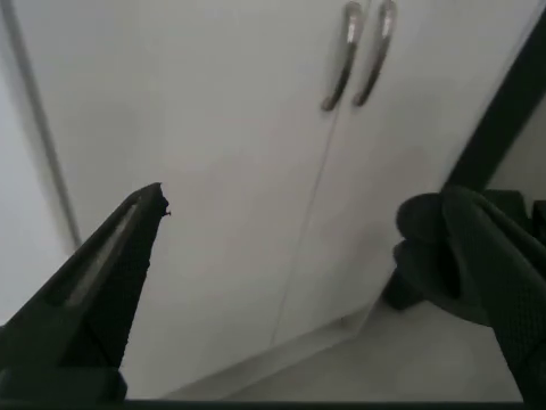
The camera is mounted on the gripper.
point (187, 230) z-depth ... 0.236 m.
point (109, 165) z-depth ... 0.182 m.
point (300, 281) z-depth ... 0.356 m.
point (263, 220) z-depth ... 0.271 m.
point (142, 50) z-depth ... 0.161 m.
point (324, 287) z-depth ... 0.390 m.
